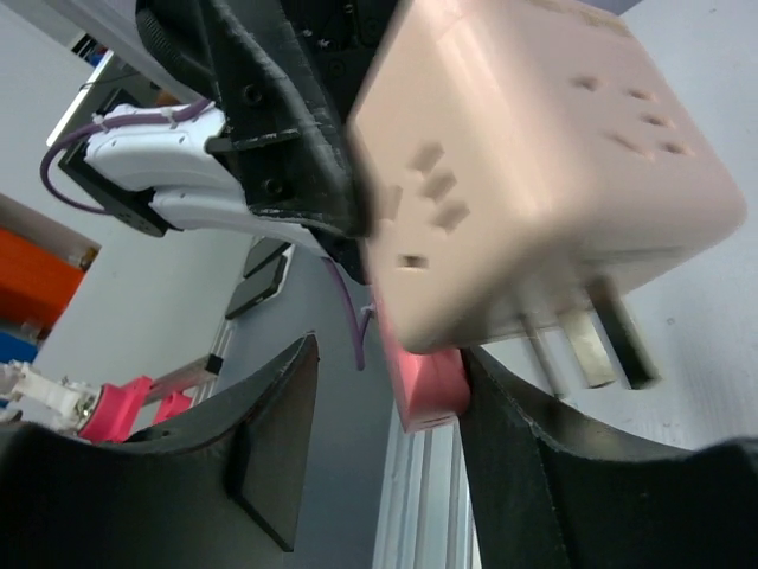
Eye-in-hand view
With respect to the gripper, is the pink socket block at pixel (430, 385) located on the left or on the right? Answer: right
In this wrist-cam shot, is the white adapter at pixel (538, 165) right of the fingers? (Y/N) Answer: Y
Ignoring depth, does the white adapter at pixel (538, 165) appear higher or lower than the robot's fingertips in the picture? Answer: higher
